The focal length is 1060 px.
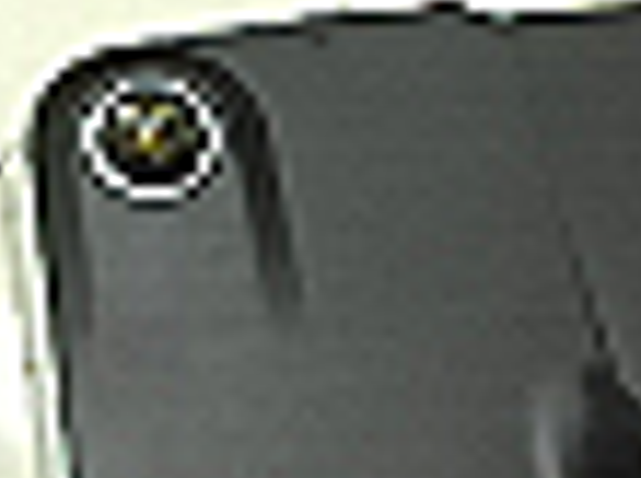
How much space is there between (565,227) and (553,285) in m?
0.03

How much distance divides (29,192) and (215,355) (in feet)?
0.33

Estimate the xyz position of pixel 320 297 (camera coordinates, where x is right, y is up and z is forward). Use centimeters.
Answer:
(0.1, -2.4, 44.7)

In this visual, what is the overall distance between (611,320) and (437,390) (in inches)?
4.03

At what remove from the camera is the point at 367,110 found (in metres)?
0.47

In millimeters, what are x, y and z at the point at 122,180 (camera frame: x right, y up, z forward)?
(-78, 24, 448)

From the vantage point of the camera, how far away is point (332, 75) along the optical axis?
18.84 inches

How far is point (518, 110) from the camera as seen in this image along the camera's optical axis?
47.8 cm

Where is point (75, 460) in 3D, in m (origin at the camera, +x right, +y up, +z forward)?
(-0.090, -0.084, 0.423)

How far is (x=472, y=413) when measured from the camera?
433 mm

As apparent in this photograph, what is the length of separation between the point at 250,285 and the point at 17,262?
0.10 m

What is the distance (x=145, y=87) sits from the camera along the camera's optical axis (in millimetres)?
455

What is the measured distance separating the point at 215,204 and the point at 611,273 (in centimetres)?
18.8

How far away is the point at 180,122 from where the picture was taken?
452 mm

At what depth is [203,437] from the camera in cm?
42.8

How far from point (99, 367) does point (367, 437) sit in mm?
108

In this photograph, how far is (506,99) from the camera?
1.574 feet

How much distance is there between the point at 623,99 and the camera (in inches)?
20.75
